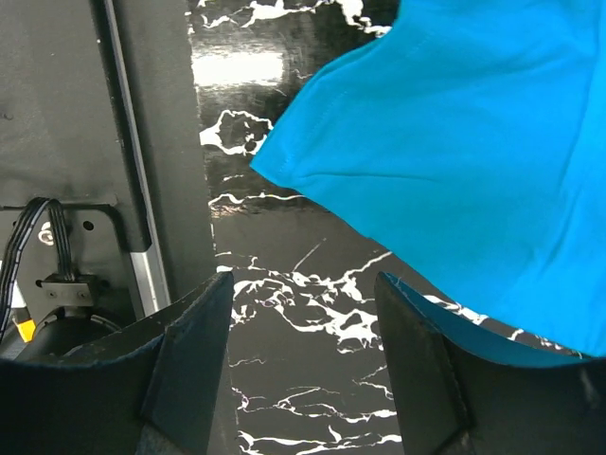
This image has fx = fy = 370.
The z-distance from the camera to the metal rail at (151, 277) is twenty-four centimetres.
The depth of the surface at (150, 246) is twenty-three centimetres.
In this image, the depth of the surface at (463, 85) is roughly nineteen centimetres.
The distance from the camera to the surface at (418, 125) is twenty centimetres.
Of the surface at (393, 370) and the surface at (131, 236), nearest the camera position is the surface at (393, 370).
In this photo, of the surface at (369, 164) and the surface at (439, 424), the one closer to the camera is the surface at (439, 424).
